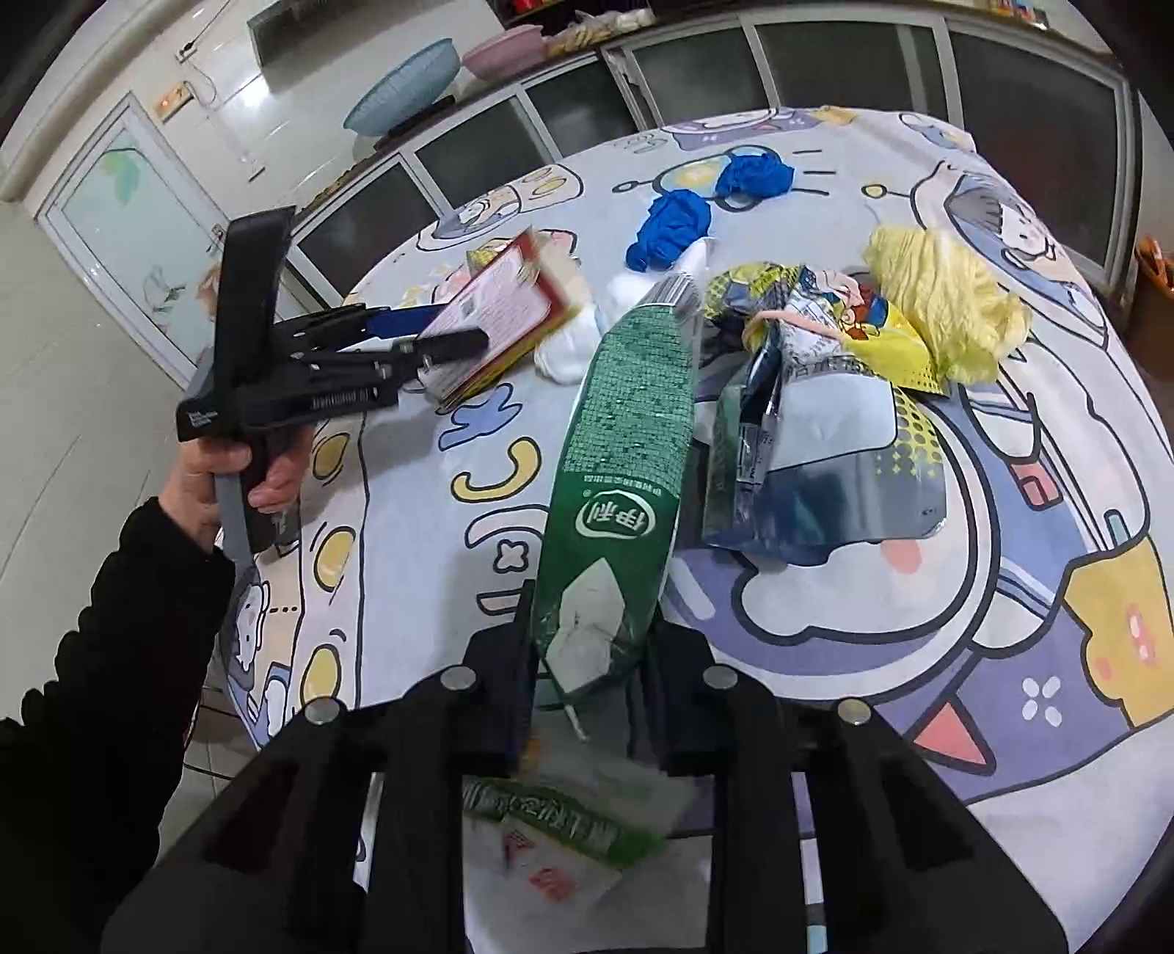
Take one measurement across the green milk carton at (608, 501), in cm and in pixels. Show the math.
Actual size ≈ 3.2 cm
Endpoints: (551, 491), (678, 514)
Size in the image = √((678 − 551)² + (514 − 491)²) = 129 px
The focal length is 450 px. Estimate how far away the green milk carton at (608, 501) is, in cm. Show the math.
Distance from the camera = focal length × actual size ÷ size in the image = 450 × 3.2 ÷ 129 = 11.2 cm
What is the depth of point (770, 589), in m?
0.146
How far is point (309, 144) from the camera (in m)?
1.226
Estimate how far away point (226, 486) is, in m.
0.202
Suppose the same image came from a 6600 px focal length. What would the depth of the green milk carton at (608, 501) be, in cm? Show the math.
Distance from the camera = focal length × actual size ÷ size in the image = 6600 × 3.2 ÷ 129 = 163.7 cm
